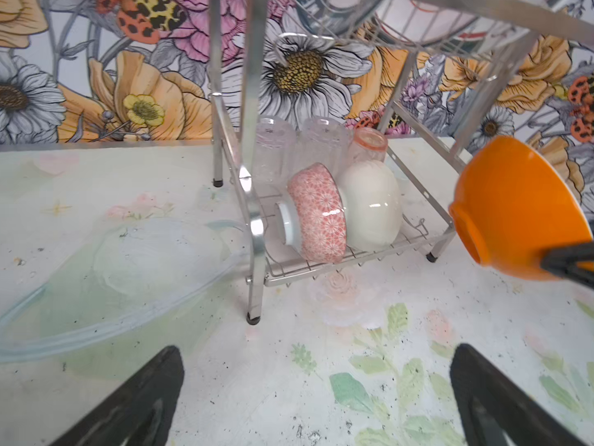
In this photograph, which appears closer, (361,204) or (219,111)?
(361,204)

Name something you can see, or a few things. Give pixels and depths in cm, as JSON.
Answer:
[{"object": "cream bowl", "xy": [374, 206], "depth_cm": 30.8}, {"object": "orange bowl", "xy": [518, 206], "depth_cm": 17.3}, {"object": "chrome dish rack", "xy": [252, 74], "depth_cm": 20.4}, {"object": "pink bowl", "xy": [318, 213], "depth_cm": 28.4}]

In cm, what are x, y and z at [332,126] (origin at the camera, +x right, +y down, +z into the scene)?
(5.1, -13.0, 38.5)

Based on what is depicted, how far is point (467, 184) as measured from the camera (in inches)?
8.17

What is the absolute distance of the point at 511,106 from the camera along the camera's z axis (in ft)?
2.263

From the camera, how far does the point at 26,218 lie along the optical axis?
0.375 meters

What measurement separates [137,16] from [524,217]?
1.722ft

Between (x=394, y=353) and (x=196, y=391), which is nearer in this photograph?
(x=196, y=391)

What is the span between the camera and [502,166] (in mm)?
183

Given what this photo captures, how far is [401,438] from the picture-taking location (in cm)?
29.4

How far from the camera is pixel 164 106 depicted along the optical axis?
19.89 inches

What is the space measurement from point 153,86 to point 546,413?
0.572 m

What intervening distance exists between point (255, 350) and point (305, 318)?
0.229 feet

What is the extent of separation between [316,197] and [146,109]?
1.285 ft

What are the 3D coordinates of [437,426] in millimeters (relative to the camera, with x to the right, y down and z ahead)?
(156, 207, 306)

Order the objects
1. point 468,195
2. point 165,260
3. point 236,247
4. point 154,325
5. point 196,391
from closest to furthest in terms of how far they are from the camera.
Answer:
1. point 468,195
2. point 196,391
3. point 154,325
4. point 165,260
5. point 236,247

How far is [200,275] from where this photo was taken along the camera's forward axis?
14.49 inches

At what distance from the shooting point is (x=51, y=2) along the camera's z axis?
0.367 m
